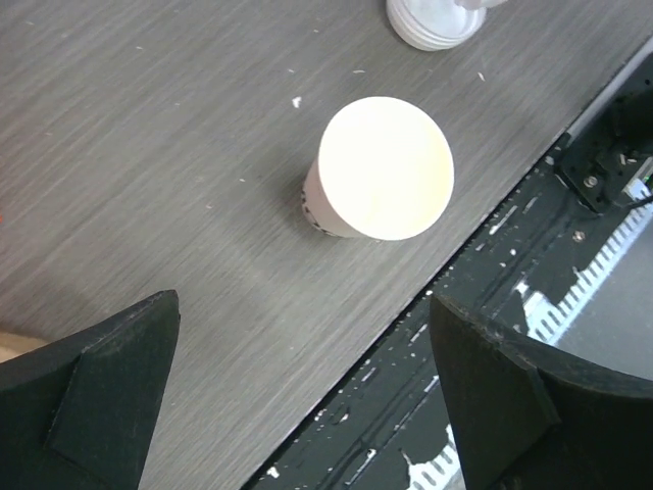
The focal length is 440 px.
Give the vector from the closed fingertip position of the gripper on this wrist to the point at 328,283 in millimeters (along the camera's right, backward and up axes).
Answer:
(9, -219, -13)

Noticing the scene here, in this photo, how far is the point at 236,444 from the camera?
33.7 cm

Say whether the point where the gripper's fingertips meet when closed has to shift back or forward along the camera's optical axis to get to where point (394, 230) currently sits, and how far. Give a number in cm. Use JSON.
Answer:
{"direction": "forward", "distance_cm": 11.8}

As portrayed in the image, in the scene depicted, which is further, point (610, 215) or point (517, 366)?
point (610, 215)

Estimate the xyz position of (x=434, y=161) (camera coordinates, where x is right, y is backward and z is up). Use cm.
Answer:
(6.7, -27.8, 5.2)

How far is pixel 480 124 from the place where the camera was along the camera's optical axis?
1.382ft

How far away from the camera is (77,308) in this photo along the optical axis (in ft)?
1.031

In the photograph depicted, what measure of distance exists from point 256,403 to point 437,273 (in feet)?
0.631

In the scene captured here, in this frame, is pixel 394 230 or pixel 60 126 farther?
pixel 60 126

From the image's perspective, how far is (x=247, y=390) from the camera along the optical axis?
34.3 centimetres

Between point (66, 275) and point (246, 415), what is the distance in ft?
0.563

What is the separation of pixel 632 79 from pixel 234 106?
0.412 metres

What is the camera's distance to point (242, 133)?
35.9cm

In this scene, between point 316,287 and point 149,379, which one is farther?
point 316,287

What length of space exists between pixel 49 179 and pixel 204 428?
0.220 metres

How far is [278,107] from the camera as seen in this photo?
369 mm

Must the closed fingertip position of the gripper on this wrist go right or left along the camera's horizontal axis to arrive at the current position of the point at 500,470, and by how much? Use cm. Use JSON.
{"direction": "right", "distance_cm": 4.5}

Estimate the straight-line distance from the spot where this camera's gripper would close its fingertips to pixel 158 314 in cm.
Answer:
4.7

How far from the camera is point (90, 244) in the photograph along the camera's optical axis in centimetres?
32.1

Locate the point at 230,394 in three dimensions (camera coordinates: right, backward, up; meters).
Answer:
(-0.075, -0.339, -0.116)

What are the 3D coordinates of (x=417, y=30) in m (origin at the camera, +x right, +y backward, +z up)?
(0.079, -0.388, 0.187)

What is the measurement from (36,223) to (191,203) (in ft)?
0.365

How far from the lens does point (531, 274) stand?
0.419 m

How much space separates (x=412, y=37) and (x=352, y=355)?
0.927ft

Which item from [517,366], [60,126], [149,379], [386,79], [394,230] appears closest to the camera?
[517,366]

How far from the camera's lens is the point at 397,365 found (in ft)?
1.238

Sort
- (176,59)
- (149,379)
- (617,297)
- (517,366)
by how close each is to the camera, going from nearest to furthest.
(517,366)
(149,379)
(176,59)
(617,297)
